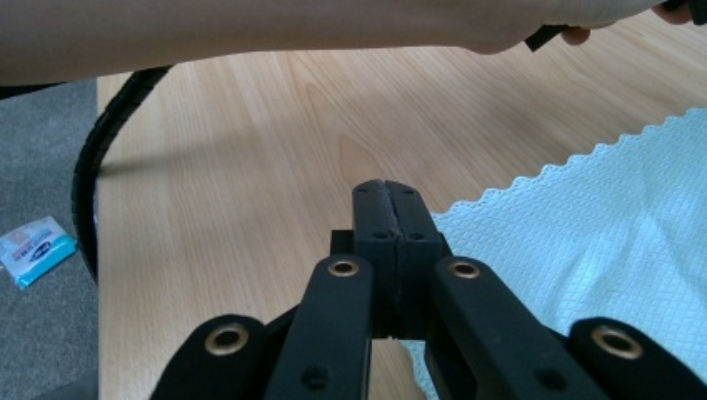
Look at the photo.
For this image, determine the depth of pixel (544, 22). Answer in mm. Number only. Answer: 150
Which one is closer to the lens, pixel (372, 17) or pixel (536, 204), in this image? Answer: pixel (372, 17)
Camera distance of pixel (684, 345) in mm? Number only. Answer: 149
